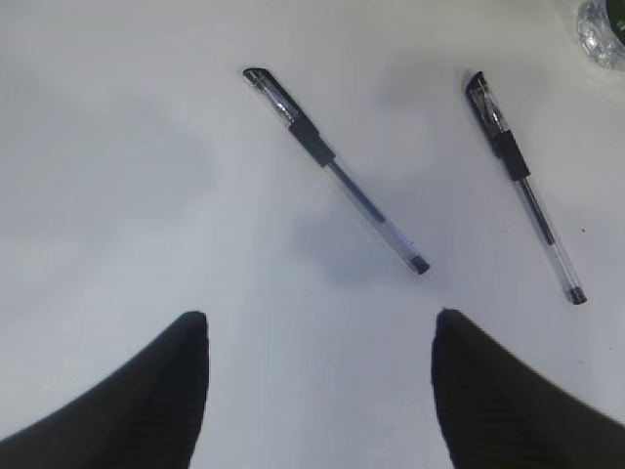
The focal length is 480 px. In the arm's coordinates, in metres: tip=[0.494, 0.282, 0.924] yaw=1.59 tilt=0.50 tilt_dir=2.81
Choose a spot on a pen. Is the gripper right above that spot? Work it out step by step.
Pen: pixel (261, 80)
Spot straight below the gripper: (267, 301)
Offset right in the picture ≈ -0.007 m
Offset up in the picture ≈ 0.123 m
Picture right, in the arm's axes = (cos(yaw), sin(yaw)) = (cos(1.59), sin(1.59)) = (-0.019, 1.000)
Picture up, in the arm's axes = (-sin(yaw), cos(yaw)) = (-1.000, -0.019)
Move = offset right × picture right + offset up × picture up = -0.007 × (-0.019, 1.000) + 0.123 × (-1.000, -0.019) = (-0.123, -0.009) m
Target = tip + move = (0.494, 0.282) + (-0.123, -0.009) = (0.371, 0.273) m
Distance to move = √((-0.123)² + (-0.009)²) = 0.123 m
Lined up (within 0.02 m)? 0.123 ≥ 0.02, so no
